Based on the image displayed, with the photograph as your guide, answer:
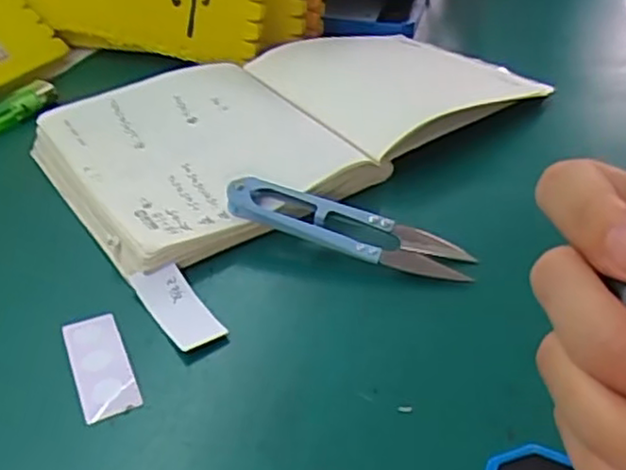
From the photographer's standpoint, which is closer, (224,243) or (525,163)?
(224,243)

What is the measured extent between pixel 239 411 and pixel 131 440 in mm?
35

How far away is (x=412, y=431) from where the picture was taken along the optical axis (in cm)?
21.9

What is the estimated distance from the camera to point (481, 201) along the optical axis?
314 millimetres

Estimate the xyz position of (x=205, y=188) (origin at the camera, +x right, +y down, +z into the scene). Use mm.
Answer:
(-48, -21, 306)

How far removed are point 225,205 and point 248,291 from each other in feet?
0.134

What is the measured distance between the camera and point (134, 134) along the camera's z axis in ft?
1.099

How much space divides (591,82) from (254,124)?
19.6 centimetres

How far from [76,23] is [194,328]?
25.9cm

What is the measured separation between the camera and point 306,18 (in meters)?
0.438

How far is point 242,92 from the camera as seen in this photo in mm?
363

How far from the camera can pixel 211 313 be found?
0.850 ft

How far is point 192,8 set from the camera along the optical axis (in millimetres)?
411

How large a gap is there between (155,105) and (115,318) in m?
0.133

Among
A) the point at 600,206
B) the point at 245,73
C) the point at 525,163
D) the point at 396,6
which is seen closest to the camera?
the point at 600,206

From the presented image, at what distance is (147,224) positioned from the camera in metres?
0.283

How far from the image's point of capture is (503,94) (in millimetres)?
382

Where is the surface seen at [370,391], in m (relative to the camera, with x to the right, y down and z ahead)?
(0.019, 0.052, 0.232)

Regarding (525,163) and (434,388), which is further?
(525,163)

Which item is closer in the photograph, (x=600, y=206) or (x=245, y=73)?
(x=600, y=206)

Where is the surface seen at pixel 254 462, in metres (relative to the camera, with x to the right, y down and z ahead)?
(-0.018, 0.070, 0.211)

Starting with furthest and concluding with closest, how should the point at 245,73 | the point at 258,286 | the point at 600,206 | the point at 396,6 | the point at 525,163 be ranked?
the point at 396,6, the point at 245,73, the point at 525,163, the point at 258,286, the point at 600,206

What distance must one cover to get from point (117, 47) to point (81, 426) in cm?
28.2
